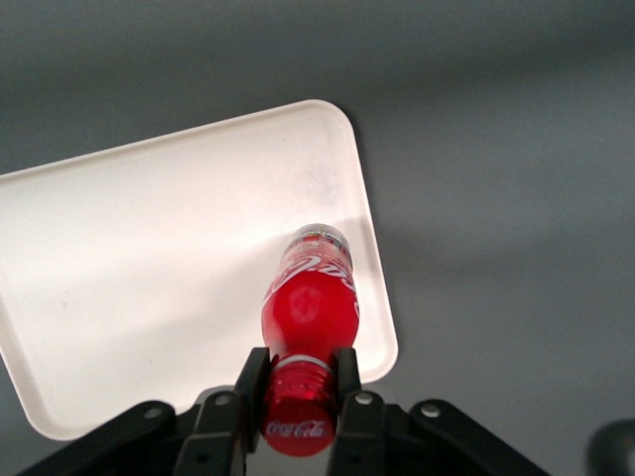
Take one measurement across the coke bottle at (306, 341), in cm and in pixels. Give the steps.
Actual size ≈ 4.0 cm
Edge pixels: (264, 341), (353, 341)
Apparent size = 353 − 264 = 89 px
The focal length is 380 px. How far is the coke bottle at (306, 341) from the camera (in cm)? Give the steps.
Distance from the camera = focal length × actual size ÷ apparent size = 380 × 4.0 ÷ 89 = 17.1 cm
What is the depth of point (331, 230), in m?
0.293
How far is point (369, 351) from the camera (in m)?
0.373
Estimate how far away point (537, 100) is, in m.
0.332
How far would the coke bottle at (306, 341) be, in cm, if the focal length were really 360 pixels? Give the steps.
Distance from the camera = focal length × actual size ÷ apparent size = 360 × 4.0 ÷ 89 = 16.2 cm
